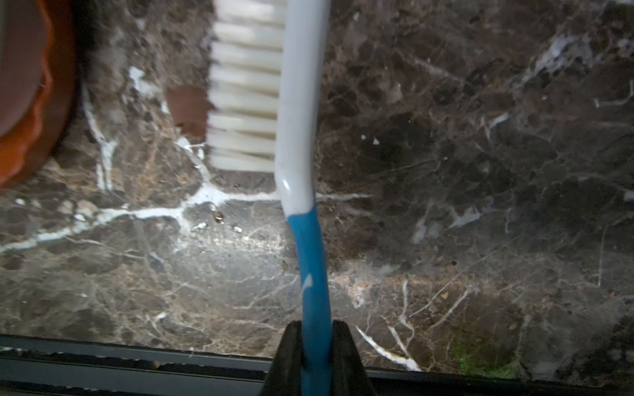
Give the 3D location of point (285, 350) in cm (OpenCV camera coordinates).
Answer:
(-0.9, 4.5, 7.3)

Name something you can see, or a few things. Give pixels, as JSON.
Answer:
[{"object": "brush", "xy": [298, 102]}]

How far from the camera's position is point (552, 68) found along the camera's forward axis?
0.120m

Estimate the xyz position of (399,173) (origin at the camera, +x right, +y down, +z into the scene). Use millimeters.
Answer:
(51, -17, 133)

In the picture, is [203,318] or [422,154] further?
[203,318]

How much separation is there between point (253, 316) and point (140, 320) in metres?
0.083

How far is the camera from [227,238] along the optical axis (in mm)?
145

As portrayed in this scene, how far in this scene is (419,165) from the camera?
13.2 cm

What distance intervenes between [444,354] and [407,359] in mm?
26

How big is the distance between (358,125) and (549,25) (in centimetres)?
10.8

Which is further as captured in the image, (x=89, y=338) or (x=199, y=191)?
(x=89, y=338)

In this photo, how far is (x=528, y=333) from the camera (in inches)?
5.96

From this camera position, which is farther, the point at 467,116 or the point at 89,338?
the point at 89,338

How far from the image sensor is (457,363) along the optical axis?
158 mm

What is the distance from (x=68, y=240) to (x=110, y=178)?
53 mm

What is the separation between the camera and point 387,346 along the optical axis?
0.157 metres

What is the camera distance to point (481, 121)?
12.6 cm

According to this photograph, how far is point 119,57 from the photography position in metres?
0.126
